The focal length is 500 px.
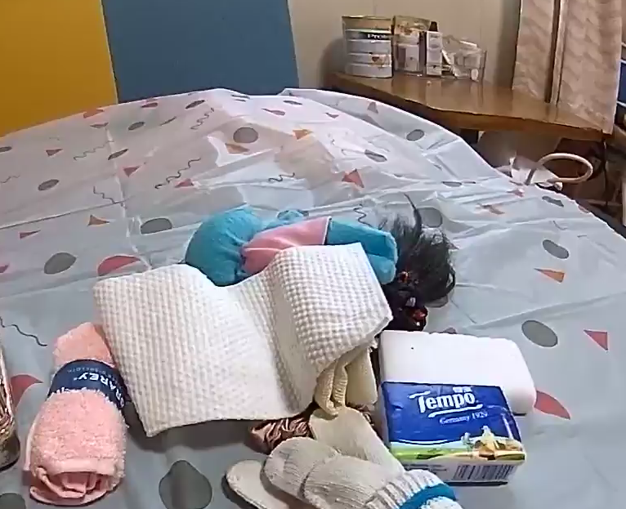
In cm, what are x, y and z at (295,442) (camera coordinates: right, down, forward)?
(-0.7, 8.8, 22.6)

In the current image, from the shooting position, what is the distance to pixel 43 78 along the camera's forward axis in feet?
2.775

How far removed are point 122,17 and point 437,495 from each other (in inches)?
39.24

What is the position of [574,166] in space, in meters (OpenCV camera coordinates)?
(0.601, -0.238, 1.036)

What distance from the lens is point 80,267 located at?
0.405 meters

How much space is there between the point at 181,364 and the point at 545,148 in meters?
1.103

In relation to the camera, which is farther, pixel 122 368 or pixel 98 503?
pixel 122 368

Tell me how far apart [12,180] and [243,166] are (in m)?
0.339

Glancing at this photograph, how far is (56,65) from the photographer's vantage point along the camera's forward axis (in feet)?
2.793

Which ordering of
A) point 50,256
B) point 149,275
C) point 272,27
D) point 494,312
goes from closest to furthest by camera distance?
point 149,275 → point 494,312 → point 50,256 → point 272,27

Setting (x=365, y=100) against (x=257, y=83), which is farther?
(x=257, y=83)

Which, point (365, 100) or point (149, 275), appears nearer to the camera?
point (149, 275)

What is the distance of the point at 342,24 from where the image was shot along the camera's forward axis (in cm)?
123.7

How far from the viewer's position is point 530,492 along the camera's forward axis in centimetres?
22.7

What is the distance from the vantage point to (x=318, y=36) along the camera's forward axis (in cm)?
131.1

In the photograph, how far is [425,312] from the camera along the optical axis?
344 millimetres

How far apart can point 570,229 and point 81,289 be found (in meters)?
0.518

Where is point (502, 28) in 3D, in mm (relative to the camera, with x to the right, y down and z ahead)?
(649, -782, 1477)

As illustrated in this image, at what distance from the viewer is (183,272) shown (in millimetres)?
282

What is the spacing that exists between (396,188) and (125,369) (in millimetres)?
374

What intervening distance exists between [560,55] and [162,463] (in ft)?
5.271

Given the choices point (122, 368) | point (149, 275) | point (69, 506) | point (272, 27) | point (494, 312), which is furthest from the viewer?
point (272, 27)

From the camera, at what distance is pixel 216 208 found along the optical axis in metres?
0.489
